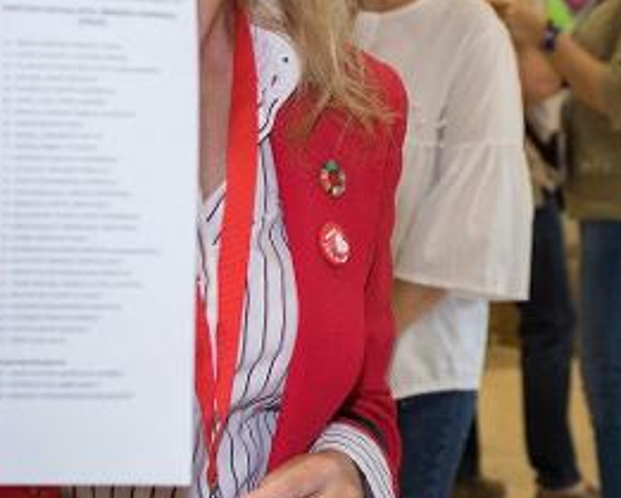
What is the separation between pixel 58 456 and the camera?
1.06 m

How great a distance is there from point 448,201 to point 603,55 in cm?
129

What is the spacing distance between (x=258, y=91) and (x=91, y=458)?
1.72ft

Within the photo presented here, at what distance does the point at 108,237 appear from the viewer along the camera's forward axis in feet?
3.50

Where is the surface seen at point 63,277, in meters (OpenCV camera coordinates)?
(-0.14, 0.02, 1.06)

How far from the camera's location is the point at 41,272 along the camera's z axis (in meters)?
1.06

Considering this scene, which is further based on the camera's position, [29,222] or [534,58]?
[534,58]

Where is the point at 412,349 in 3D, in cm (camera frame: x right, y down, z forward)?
(15, 15, 277)

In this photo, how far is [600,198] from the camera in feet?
12.8

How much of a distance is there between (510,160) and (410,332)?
0.30 metres

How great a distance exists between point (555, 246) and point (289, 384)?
3.50m

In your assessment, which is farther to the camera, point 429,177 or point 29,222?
point 429,177

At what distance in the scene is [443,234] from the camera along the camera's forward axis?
277cm

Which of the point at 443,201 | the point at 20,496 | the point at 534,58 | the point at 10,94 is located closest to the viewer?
the point at 10,94

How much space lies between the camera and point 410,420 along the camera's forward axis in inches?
111

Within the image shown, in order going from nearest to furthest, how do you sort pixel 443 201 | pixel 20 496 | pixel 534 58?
pixel 20 496 < pixel 443 201 < pixel 534 58

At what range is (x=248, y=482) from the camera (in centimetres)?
151

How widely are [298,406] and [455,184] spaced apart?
1.35 m

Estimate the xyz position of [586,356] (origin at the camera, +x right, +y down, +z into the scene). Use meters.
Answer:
(0.58, 0.22, 3.93)

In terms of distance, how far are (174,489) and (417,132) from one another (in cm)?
141

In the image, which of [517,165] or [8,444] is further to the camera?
[517,165]

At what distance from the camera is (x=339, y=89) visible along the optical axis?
156cm

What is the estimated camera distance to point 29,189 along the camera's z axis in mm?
1050
